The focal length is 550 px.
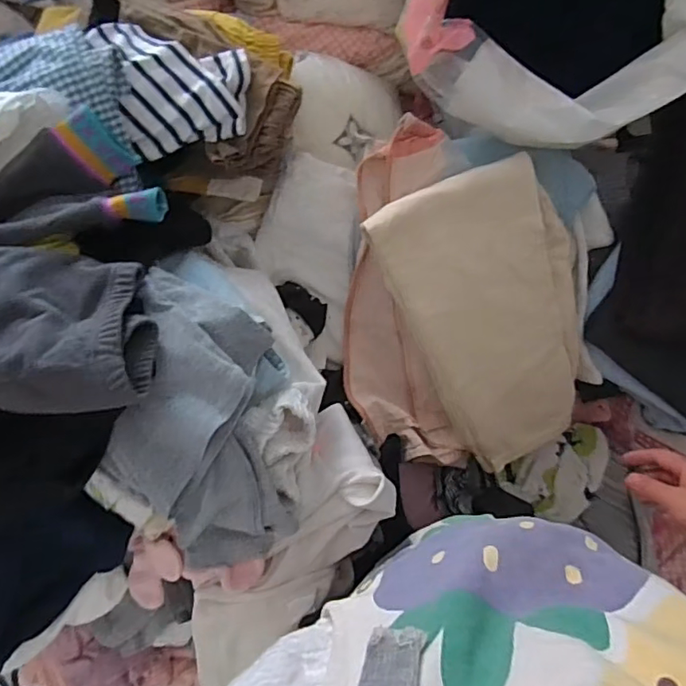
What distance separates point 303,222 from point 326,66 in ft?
0.662

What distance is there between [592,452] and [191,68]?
71.3cm

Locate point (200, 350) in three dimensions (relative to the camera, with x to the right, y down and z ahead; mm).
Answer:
(-124, 5, 474)

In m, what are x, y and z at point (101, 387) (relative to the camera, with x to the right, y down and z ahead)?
(-0.186, 0.033, 0.419)

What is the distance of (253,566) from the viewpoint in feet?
1.821

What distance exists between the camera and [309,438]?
1.698ft

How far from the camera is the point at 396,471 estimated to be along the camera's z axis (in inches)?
26.15

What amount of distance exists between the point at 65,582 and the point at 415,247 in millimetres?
514

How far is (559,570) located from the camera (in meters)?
0.316

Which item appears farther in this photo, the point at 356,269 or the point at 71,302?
the point at 356,269

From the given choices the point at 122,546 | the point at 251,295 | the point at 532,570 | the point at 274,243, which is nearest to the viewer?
the point at 532,570

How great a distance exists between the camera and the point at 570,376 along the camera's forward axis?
0.657 meters

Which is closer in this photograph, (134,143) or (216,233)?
(134,143)

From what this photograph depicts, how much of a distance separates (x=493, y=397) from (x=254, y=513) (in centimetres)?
31.6

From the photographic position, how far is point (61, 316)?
1.527ft

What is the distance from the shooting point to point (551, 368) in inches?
25.80

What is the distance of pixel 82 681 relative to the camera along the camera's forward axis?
26.57 inches

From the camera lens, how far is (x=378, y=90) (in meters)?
0.696

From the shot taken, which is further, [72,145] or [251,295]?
[251,295]

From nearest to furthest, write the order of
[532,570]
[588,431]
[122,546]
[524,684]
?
[524,684], [532,570], [122,546], [588,431]

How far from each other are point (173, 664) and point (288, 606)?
0.888 ft

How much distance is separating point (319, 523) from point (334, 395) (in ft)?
0.505

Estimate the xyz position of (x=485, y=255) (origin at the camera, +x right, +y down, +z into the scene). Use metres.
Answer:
(0.159, -0.101, 0.608)
